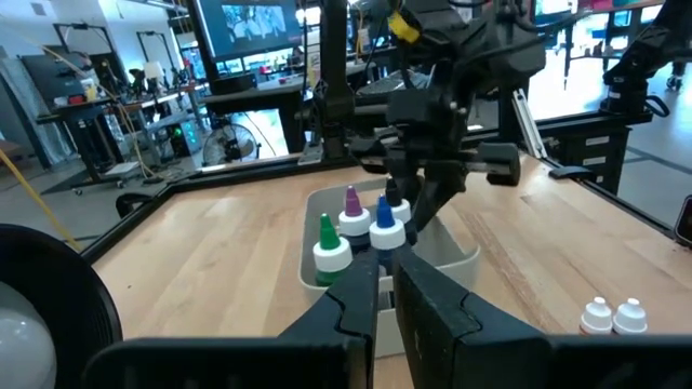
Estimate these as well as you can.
Looking through the camera, the spot at <289, 139> is about 115.8 centimetres away.
The depth of the spot at <229, 220> is 57.7 centimetres.
The distance separating the spot at <229, 220> and the spot at <289, 139> is roughly 62.5 centimetres.
The estimated depth of the spot at <511, 289> from the camera is 32.9 centimetres.
As the crow flies, the spot at <23, 200> to the spot at <104, 216> is 159.6 centimetres.
The spot at <23, 200> has a depth from the camera of 371.4 centimetres.
The camera depth at the spot at <104, 216> is 296.2 centimetres.
